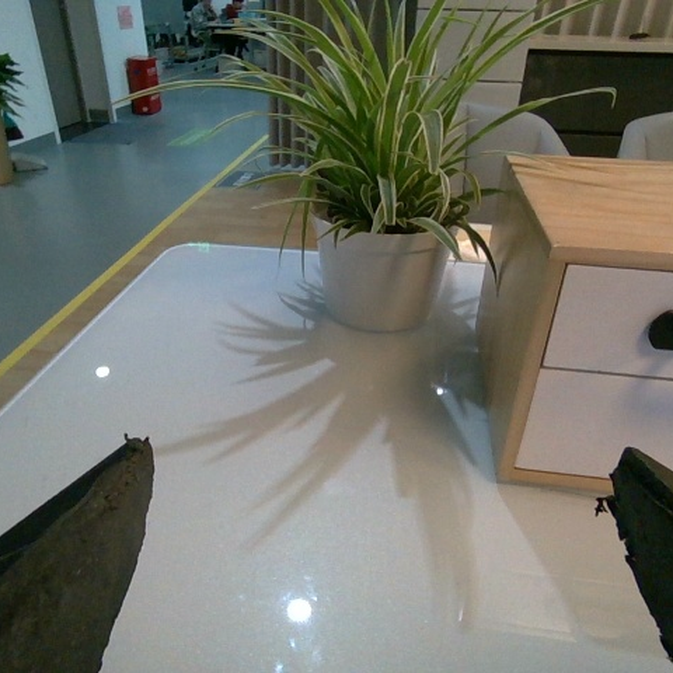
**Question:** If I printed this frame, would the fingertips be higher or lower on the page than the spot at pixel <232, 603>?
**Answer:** higher

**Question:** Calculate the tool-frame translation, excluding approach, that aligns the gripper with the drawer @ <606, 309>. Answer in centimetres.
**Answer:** 17.6 centimetres to the right / 9.5 centimetres down

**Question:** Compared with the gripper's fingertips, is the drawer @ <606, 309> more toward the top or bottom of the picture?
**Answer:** top

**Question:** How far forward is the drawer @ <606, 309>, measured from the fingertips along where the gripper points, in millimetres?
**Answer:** 253 millimetres

